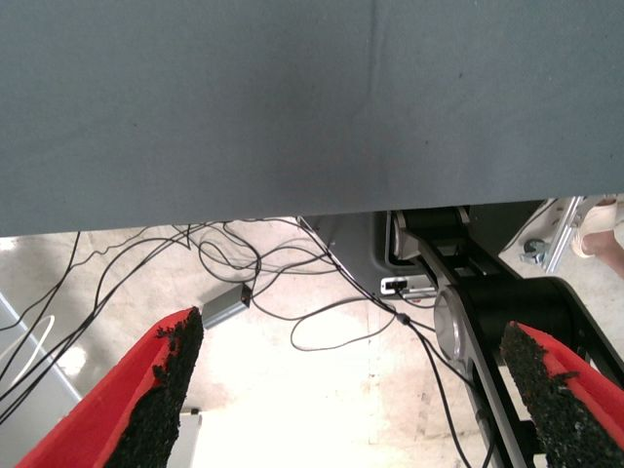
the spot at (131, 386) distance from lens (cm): 6.9
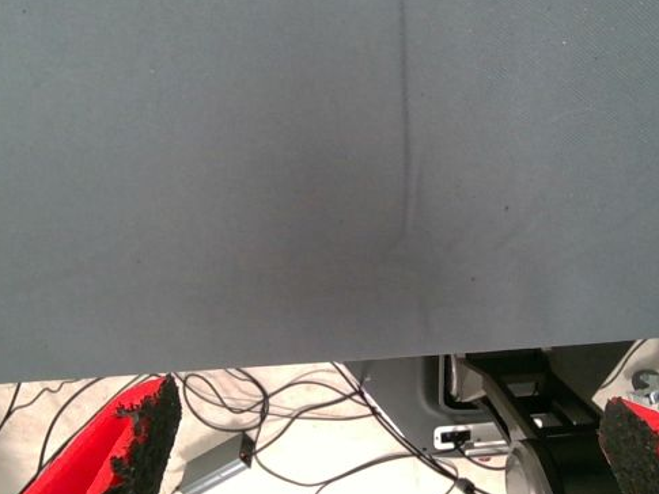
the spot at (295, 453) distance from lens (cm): 142.2
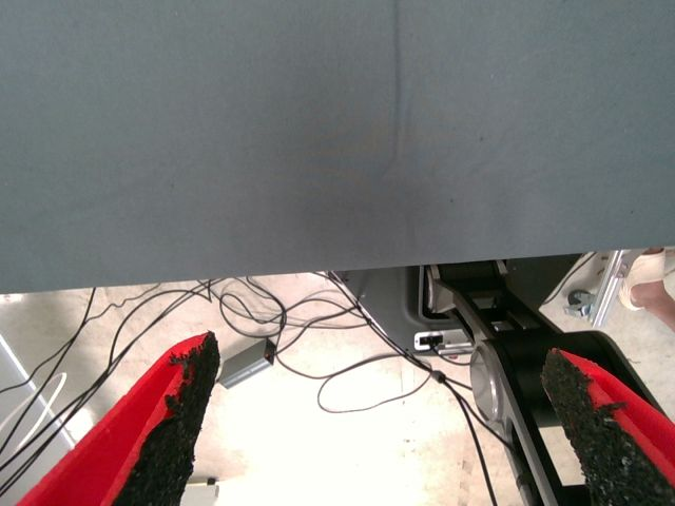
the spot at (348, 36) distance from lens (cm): 19.2
